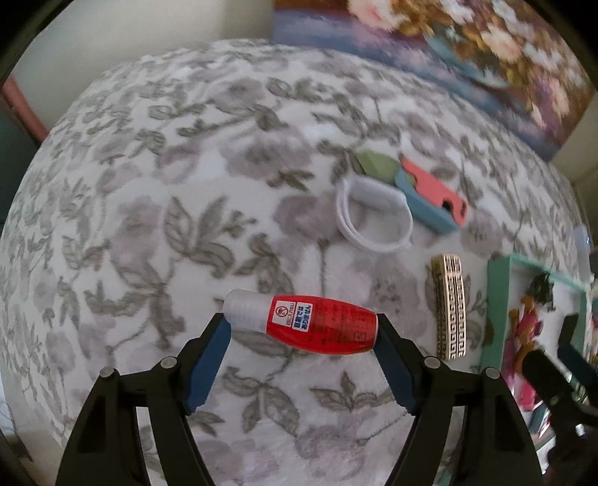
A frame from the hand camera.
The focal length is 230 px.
The estimated width of the red glue bottle is 2.4 centimeters.
Comparing the floral blanket seen at 187,178 with the white cap seen at 246,309, the nearer to the camera is the white cap.
The distance between the camera and the red glue bottle comes out to 9.8 centimeters.
